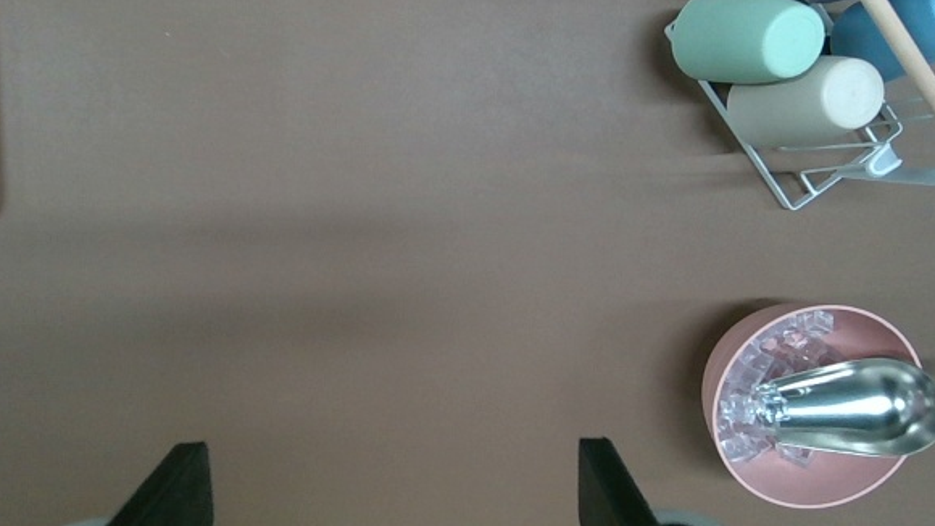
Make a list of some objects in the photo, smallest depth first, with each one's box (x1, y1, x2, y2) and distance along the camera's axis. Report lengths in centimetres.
- white cup: [727, 56, 885, 147]; 46.5 cm
- clear ice cube: [732, 345, 774, 390]; 59.9 cm
- clear ice cube: [795, 310, 835, 337]; 60.3 cm
- clear ice cube: [719, 394, 759, 424]; 60.5 cm
- clear ice cube: [761, 357, 796, 382]; 60.7 cm
- pink bowl: [703, 303, 920, 508]; 60.8 cm
- clear ice cube: [721, 428, 772, 463]; 61.2 cm
- clear ice cube: [775, 444, 816, 468]; 62.1 cm

